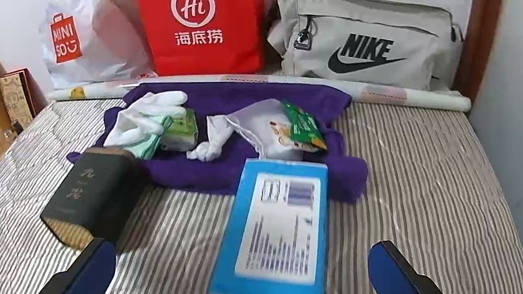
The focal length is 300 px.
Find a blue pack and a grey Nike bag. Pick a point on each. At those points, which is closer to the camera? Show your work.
Blue pack: at (275, 236), depth ≈ 24.7 cm
Grey Nike bag: at (362, 39), depth ≈ 45.0 cm
Comparison: 24.7 < 45.0
Closer: blue pack
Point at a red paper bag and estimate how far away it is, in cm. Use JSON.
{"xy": [200, 8], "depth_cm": 49.5}
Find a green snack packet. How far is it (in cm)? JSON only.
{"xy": [299, 127], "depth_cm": 38.2}
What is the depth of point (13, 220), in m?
0.350
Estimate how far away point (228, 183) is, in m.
0.353
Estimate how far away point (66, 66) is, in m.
0.542
